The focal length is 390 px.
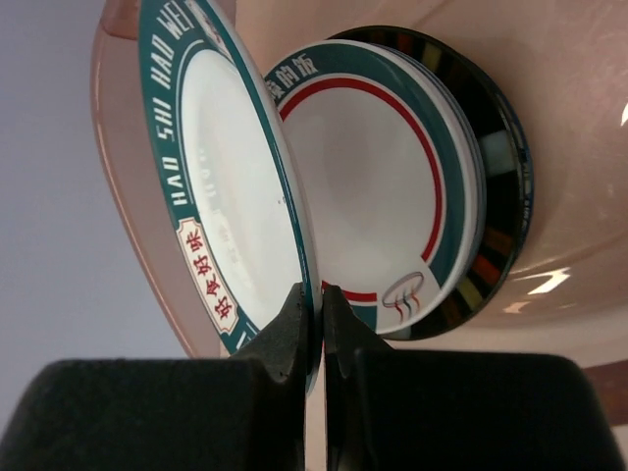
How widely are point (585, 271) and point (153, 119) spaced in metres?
0.29

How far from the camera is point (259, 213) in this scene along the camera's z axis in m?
0.23

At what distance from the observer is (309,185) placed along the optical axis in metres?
0.30

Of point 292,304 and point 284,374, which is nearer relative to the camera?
point 284,374

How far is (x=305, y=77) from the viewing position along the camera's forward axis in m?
0.26

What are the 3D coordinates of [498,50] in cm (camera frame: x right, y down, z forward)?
(11.5, -11.9, 24.3)

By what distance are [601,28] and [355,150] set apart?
0.15m

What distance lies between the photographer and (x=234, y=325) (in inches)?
9.94

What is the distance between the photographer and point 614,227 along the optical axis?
22.8 centimetres

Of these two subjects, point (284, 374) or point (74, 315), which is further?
point (74, 315)

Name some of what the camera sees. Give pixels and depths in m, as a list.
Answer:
- black-rimmed plate (501, 195): 0.217 m

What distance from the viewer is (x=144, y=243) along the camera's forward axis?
301 millimetres

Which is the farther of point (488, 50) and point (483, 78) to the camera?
point (488, 50)

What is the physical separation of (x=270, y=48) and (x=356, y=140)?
0.17 metres

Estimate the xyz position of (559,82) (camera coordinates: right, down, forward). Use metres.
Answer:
(0.144, -0.092, 0.227)

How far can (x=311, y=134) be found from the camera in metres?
0.28

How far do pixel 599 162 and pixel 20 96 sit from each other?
0.41 metres

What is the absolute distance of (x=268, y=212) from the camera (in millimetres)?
216
